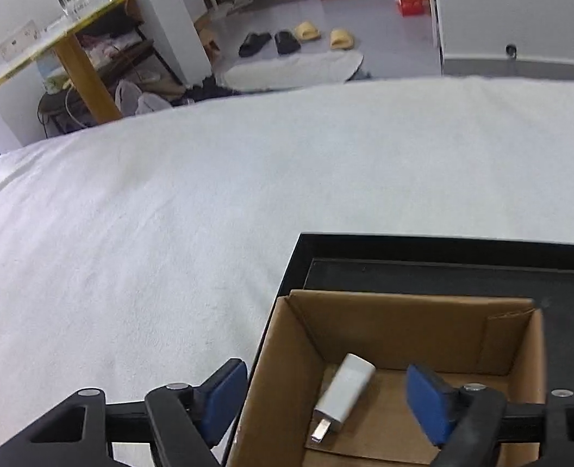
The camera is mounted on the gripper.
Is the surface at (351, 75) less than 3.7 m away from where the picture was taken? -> Yes
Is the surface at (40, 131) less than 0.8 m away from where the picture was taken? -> No
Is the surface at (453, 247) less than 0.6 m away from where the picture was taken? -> Yes
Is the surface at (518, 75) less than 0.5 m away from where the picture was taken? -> No
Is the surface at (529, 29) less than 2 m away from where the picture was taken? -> Yes
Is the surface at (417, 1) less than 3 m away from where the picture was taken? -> Yes
